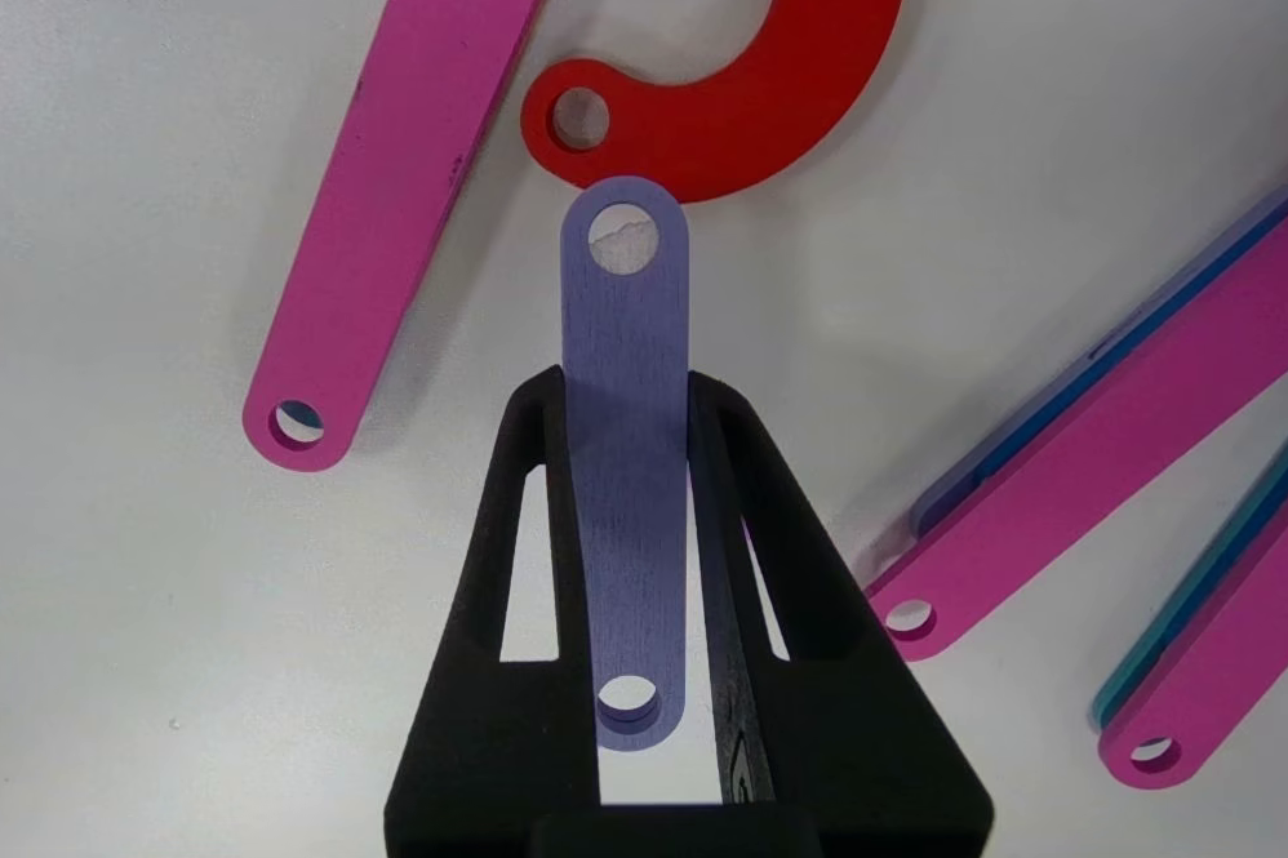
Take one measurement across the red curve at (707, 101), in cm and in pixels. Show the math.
True size ≈ 5.8 cm
Edges: (544, 168), (895, 25)
Size in the image = √((895 − 544)² + (168 − 25)²) = 379 px
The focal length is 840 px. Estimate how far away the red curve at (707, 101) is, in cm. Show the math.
Depth = focal length × true size ÷ size in the image = 840 × 5.8 ÷ 379 = 12.9 cm
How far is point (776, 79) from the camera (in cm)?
12.9
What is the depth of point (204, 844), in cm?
20.3
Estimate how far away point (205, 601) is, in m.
0.175
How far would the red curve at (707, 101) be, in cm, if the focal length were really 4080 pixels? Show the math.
Depth = focal length × true size ÷ size in the image = 4080 × 5.8 ÷ 379 = 62.4 cm
